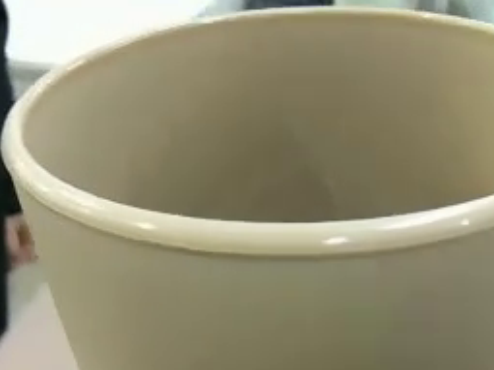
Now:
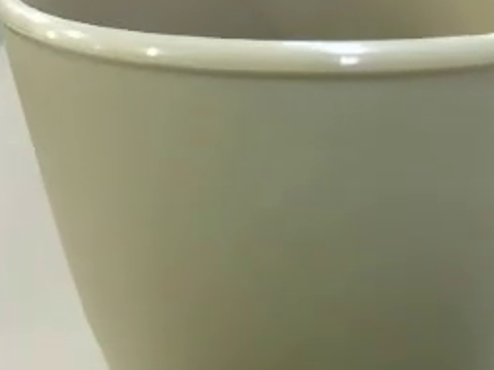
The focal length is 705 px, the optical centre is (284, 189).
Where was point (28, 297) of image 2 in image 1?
out of view
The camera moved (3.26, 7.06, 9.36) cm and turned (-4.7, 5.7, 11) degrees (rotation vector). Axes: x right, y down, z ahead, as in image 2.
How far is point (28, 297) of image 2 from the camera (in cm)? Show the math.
In image 1: out of view, so can't triangulate
Estimated depth ~ 27.5 cm
